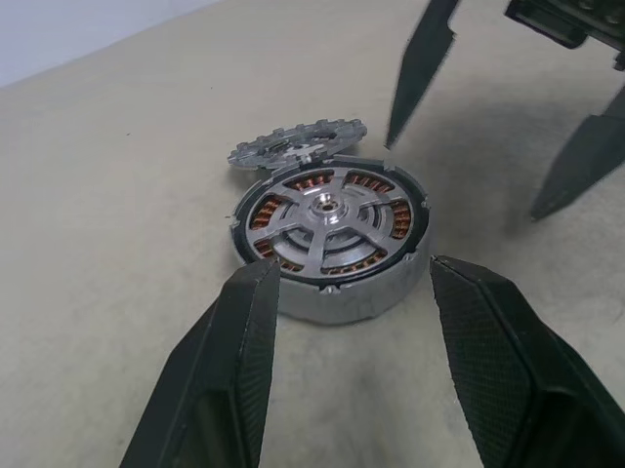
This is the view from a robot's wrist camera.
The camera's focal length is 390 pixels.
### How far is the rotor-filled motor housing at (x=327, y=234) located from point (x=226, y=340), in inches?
Approx. 4.5in.

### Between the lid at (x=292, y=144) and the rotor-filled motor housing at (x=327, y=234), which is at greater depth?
The lid.

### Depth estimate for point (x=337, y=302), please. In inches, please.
Approx. 6.2in.

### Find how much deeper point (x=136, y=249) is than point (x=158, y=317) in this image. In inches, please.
Approx. 1.6in.

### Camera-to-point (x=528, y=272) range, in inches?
Approx. 6.7in.

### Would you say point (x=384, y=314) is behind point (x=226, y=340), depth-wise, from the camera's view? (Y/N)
Y.

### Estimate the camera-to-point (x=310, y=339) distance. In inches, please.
Approx. 6.4in.

